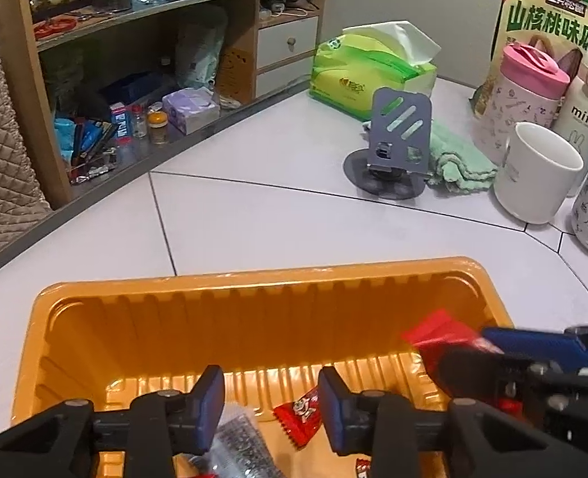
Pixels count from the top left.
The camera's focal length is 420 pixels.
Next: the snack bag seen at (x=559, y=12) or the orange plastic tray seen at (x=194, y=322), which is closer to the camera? orange plastic tray
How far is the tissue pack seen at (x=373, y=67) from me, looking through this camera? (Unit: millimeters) 471
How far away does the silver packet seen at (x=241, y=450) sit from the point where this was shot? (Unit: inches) 7.8
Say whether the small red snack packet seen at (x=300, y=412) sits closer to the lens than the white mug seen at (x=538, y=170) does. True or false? True.
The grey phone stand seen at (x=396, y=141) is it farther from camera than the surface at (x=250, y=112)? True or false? False.
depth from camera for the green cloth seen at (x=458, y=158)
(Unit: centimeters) 40.9
